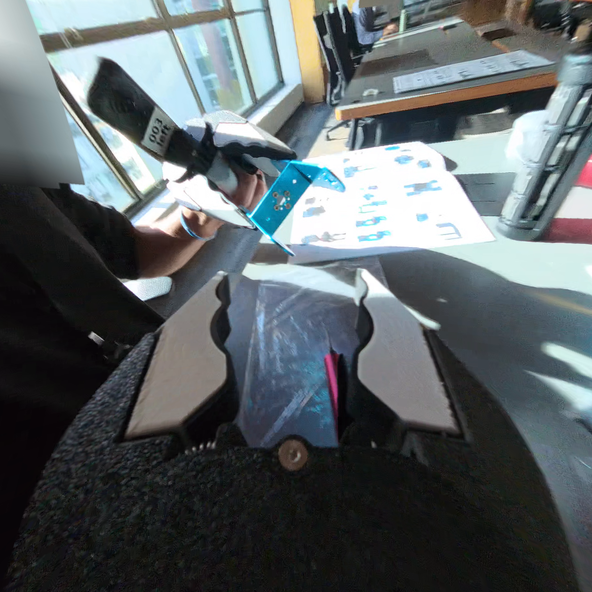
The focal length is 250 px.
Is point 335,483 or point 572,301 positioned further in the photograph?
point 572,301

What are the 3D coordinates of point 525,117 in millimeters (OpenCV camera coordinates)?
(396, -308, 429)

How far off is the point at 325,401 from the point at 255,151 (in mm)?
249

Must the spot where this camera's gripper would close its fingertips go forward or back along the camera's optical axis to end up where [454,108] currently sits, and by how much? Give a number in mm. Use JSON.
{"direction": "forward", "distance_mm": 665}

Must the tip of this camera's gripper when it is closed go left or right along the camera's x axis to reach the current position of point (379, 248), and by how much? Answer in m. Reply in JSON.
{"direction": "right", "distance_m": 0.126}

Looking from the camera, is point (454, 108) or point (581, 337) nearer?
point (581, 337)

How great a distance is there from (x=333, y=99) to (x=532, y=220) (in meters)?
2.85

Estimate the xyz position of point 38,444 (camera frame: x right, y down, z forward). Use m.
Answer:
(-0.231, 0.133, 0.223)

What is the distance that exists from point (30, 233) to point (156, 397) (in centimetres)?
29.6

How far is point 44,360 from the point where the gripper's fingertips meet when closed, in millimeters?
268

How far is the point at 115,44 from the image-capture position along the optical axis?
64.70 inches

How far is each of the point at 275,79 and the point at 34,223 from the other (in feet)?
15.98

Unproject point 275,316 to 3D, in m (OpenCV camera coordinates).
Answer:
(-0.028, 0.027, 0.329)

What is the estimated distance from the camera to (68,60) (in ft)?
4.63

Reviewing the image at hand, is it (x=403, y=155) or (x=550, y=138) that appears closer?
(x=550, y=138)

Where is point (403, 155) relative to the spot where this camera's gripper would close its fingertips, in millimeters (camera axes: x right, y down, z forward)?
(231, -286, 379)

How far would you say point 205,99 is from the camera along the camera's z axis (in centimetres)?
249.5

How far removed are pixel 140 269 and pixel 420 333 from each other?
447 millimetres

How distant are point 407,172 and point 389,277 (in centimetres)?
27.5

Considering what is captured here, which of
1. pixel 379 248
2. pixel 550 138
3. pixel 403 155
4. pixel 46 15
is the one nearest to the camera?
pixel 550 138

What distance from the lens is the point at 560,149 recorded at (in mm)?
254

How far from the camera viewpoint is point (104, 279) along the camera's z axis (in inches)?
11.95

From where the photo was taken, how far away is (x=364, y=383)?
0.07 meters

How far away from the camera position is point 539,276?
0.28 meters

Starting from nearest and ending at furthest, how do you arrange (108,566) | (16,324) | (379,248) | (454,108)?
(108,566), (16,324), (379,248), (454,108)

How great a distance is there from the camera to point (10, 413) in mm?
210

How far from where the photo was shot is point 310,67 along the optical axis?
3.81 meters
